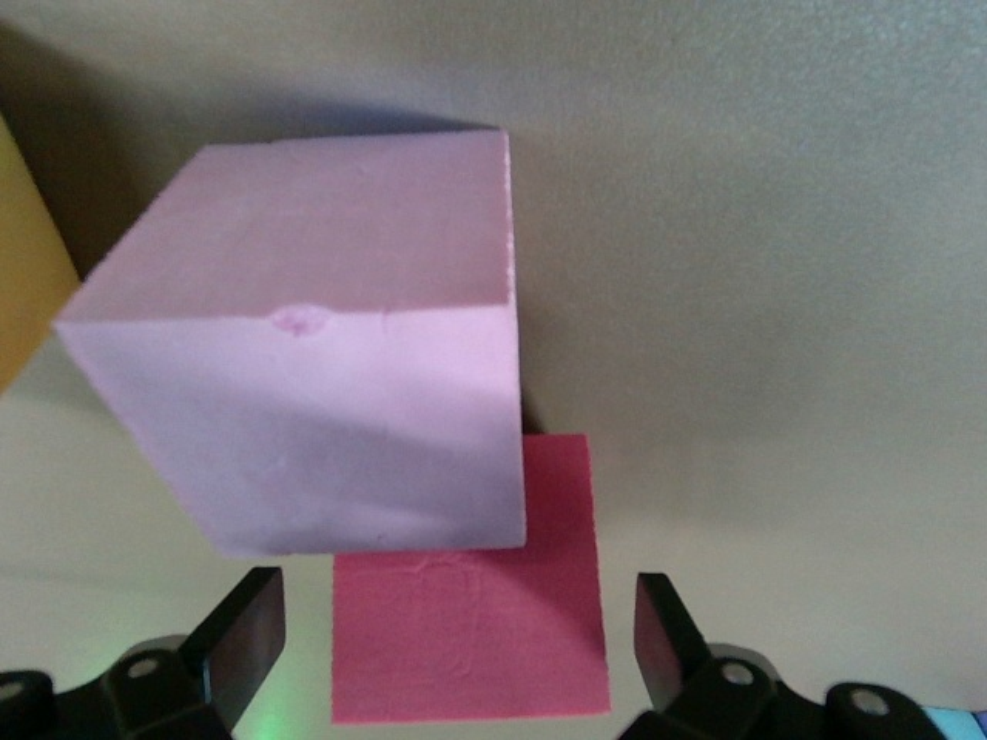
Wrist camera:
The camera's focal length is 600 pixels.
Operator: Is the pink block at (296, 332) further left than the gripper is? Yes or no?
Robot: yes
Operator: How far does the yellow block at (39, 281) sit from the gripper fingertips in cm? Tell me briefly.
Robot: Something like 12.7cm.
Operator: Work out how far the pink block at (296, 332) is from the camera's viewpoint. Give it in cm. Tell me briefly.
Robot: I'd estimate 7.9cm.
